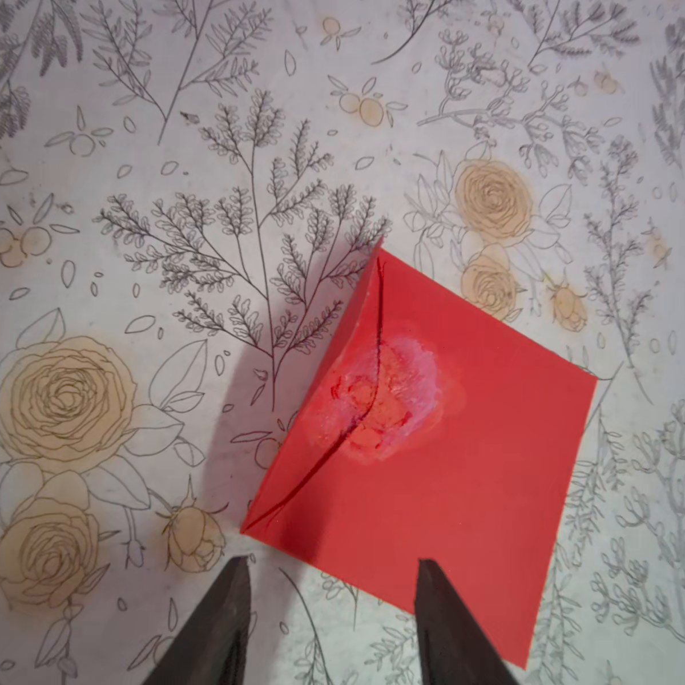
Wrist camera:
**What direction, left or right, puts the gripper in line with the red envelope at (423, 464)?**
Right.

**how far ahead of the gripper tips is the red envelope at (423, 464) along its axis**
1.3 in.

